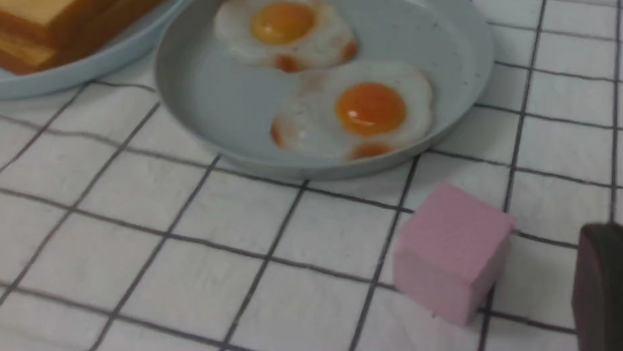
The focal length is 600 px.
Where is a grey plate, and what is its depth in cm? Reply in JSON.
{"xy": [421, 26], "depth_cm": 37.9}
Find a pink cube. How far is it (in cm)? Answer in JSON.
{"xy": [450, 255], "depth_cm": 22.5}
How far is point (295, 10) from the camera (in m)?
0.372
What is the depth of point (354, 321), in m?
0.241
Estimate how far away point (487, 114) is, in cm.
32.6
